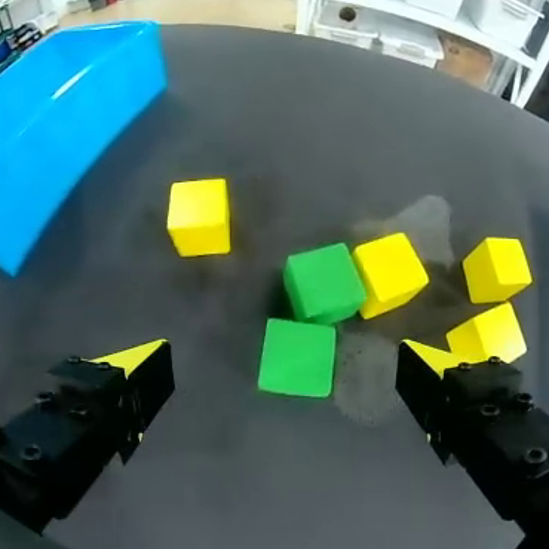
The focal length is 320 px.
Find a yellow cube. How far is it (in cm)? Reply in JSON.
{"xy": [199, 209], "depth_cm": 15.2}
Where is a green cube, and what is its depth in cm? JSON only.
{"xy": [297, 358], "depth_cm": 11.7}
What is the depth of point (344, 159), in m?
0.216
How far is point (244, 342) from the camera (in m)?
0.148
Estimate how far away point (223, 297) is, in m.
0.159
